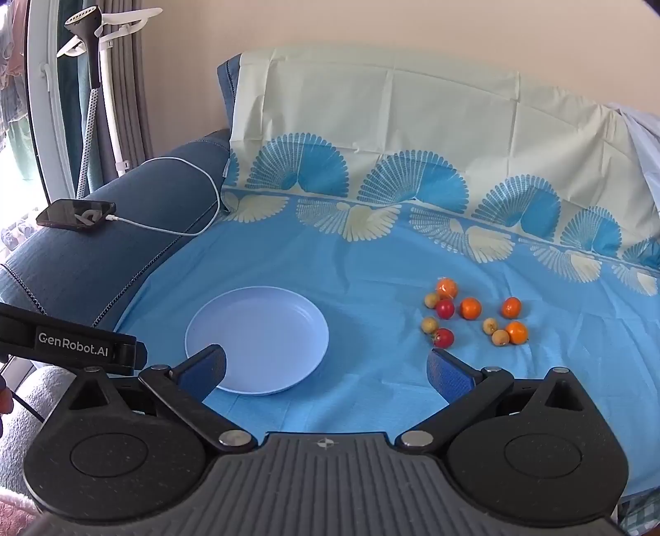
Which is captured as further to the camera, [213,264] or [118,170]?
[118,170]

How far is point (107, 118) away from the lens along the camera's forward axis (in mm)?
653

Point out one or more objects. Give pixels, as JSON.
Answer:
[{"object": "garment steamer", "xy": [89, 45]}]

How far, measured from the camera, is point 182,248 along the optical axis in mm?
568

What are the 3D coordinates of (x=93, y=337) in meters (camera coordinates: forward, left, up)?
(0.111, 0.108, -0.028)

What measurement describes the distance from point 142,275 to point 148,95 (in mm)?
839

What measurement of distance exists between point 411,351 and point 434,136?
50.9 cm

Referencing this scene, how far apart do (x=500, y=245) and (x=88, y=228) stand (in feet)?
2.650

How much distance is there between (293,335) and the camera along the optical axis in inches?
16.64

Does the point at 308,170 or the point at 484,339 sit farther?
the point at 308,170

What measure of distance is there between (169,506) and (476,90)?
2.662 feet

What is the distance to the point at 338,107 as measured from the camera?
0.651 metres

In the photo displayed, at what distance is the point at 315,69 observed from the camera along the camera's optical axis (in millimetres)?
618

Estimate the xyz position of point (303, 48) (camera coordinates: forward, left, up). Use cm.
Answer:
(60.3, 5.8, 55.7)

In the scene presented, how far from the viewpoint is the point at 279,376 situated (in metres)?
0.367

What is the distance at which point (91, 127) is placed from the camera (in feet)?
1.961

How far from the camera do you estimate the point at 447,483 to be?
4.3 centimetres

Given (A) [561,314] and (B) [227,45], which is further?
(B) [227,45]
